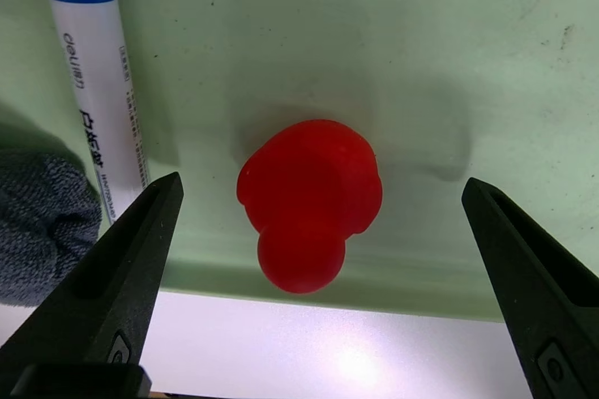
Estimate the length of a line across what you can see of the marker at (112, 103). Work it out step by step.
Real size ≈ 1.6 cm
Edge pixels: (80, 111), (134, 98)
Size in the image = √((134 − 80)² + (111 − 98)²) = 56 px
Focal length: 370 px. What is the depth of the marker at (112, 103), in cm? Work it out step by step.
Depth = focal length × real size ÷ size in the image = 370 × 1.6 ÷ 56 = 10.6 cm
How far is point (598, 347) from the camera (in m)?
0.068
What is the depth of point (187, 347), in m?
0.210
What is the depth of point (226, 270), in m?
0.163
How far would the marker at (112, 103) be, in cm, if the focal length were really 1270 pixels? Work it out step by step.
Depth = focal length × real size ÷ size in the image = 1270 × 1.6 ÷ 56 = 36.3 cm
